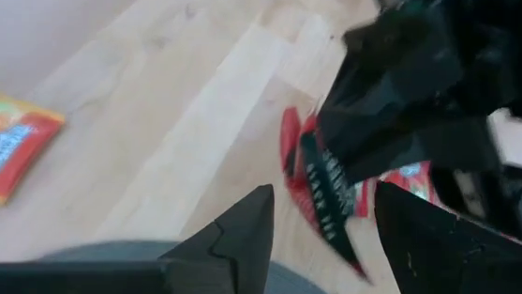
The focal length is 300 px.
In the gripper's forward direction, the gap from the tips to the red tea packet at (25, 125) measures 9.2 cm.
